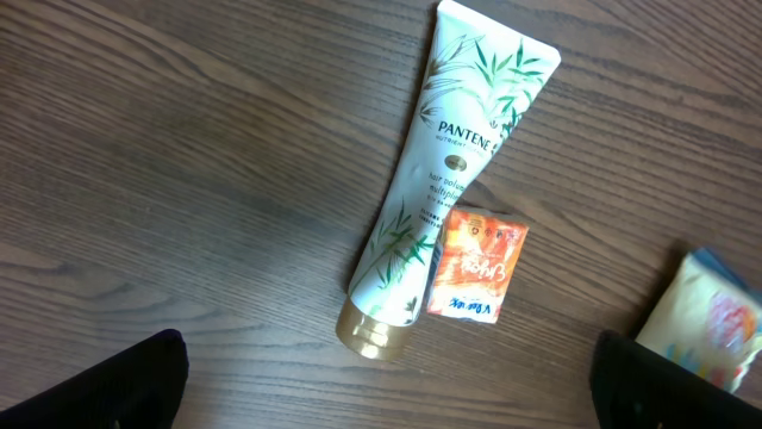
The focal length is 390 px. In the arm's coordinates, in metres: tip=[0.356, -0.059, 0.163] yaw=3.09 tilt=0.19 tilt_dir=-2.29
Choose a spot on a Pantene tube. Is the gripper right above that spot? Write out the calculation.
Pantene tube: at (491, 66)
Spot straight below the gripper: (350, 189)
Error right in the picture ≈ 0.077 m
Error up in the picture ≈ 0.076 m
Picture right, in the arm's axes = (cos(yaw), sin(yaw)) = (cos(3.09), sin(3.09)) = (-0.999, 0.052)
Picture up, in the arm's axes = (-sin(yaw), cos(yaw)) = (-0.052, -0.999)
Move = error right × picture right + error up × picture up = 0.077 × (-0.999, 0.052) + 0.076 × (-0.052, -0.999) = (-0.081, -0.072) m
New position = tip + move = (0.356, -0.059) + (-0.081, -0.072) = (0.275, -0.131) m
Length of the move = √((-0.081)² + (-0.072)²) = 0.108 m
Lined up (within 0.02 m)? 0.108 ≥ 0.02, so no
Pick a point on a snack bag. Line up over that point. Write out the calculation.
Snack bag: at (703, 329)
Spot straight below the gripper: (350, 189)
Error right in the picture ≈ 0.265 m
Error up in the picture ≈ -0.107 m
Picture right, in the arm's axes = (cos(yaw), sin(yaw)) = (cos(3.09), sin(3.09)) = (-0.999, 0.052)
Picture up, in the arm's axes = (-sin(yaw), cos(yaw)) = (-0.052, -0.999)
Move = error right × picture right + error up × picture up = 0.265 × (-0.999, 0.052) + (-0.107) × (-0.052, -0.999) = (-0.259, 0.121) m
New position = tip + move = (0.356, -0.059) + (-0.259, 0.121) = (0.097, 0.062) m
Length of the move = √((-0.259)² + 0.121²) = 0.286 m
Lined up before the move (within 0.02 m)? 0.286 ≥ 0.02, so no
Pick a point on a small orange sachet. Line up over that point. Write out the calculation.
Small orange sachet: at (480, 238)
Spot straight below the gripper: (350, 189)
Error right in the picture ≈ 0.080 m
Error up in the picture ≈ -0.027 m
Picture right, in the arm's axes = (cos(yaw), sin(yaw)) = (cos(3.09), sin(3.09)) = (-0.999, 0.052)
Picture up, in the arm's axes = (-sin(yaw), cos(yaw)) = (-0.052, -0.999)
Move = error right × picture right + error up × picture up = 0.080 × (-0.999, 0.052) + (-0.027) × (-0.052, -0.999) = (-0.079, 0.031) m
New position = tip + move = (0.356, -0.059) + (-0.079, 0.031) = (0.277, -0.028) m
Length of the move = √((-0.079)² + 0.031²) = 0.085 m
Lined up before the move (within 0.02 m)? 0.085 ≥ 0.02, so no
